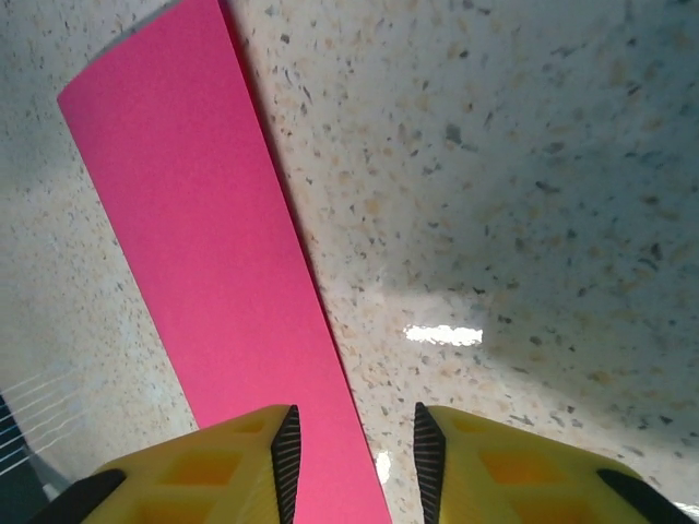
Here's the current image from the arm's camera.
fingertips to the pink paper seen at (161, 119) = 114 mm
